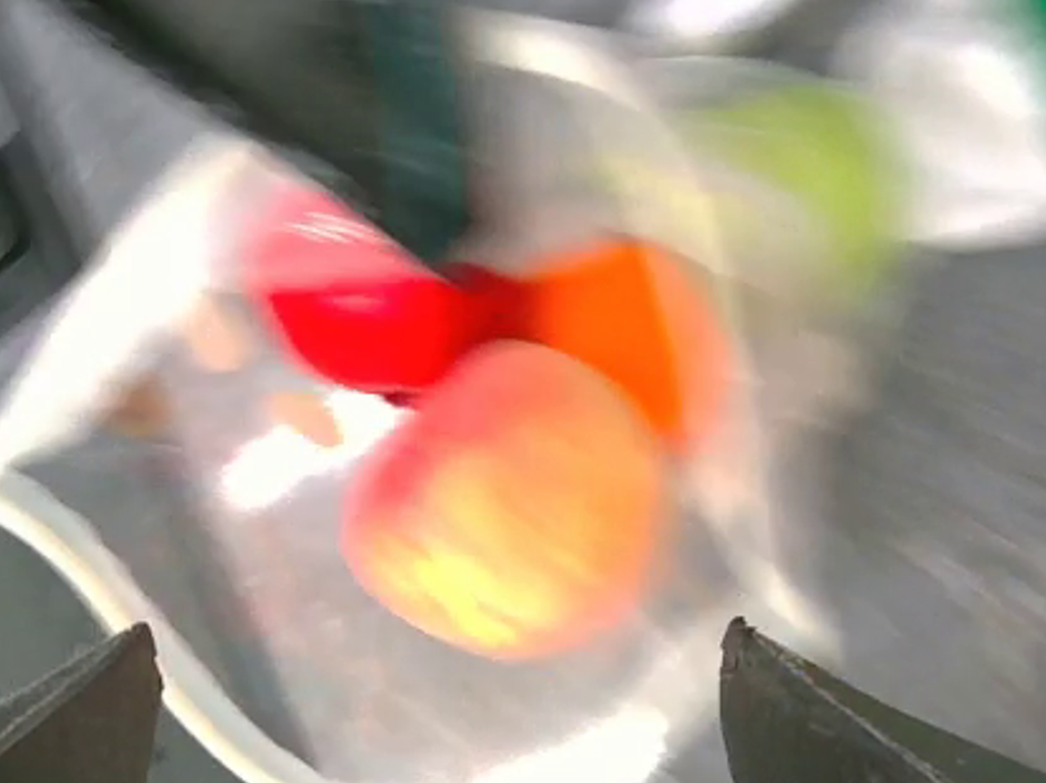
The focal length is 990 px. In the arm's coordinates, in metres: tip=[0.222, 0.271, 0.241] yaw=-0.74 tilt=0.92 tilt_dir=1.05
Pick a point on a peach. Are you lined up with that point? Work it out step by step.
Peach: pixel (506, 503)
Going straight down, the gripper lands at: (551, 610)
Offset right in the picture ≈ -0.007 m
Offset up in the picture ≈ 0.026 m
Picture right, in the arm's axes = (cos(yaw), sin(yaw)) = (cos(-0.74), sin(-0.74)) = (0.738, -0.674)
Picture up, in the arm's axes = (-sin(yaw), cos(yaw)) = (0.674, 0.738)
Move = offset right × picture right + offset up × picture up = -0.007 × (0.738, -0.674) + 0.026 × (0.674, 0.738) = (0.012, 0.024) m
Goal = tip + move = (0.222, 0.271) + (0.012, 0.024) = (0.234, 0.295) m
Distance to move = √(0.012² + 0.024²) = 0.027 m
Lined up (within 0.02 m)? 0.027 ≥ 0.02, so no
